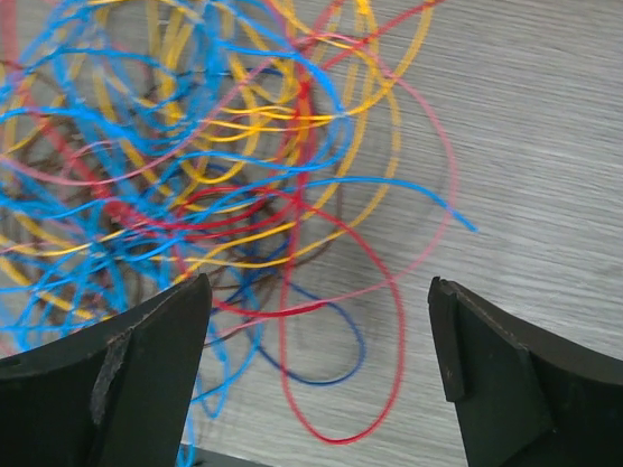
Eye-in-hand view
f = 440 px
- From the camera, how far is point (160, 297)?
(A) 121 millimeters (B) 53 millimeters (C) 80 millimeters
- (A)
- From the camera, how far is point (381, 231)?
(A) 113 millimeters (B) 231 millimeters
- (B)
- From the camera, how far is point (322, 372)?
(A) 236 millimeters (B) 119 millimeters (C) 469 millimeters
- (A)
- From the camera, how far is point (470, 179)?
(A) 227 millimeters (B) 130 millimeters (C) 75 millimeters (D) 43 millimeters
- (A)
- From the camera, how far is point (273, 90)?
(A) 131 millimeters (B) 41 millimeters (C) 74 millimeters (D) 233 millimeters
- (D)
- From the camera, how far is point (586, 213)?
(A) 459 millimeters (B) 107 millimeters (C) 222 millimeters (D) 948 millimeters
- (C)
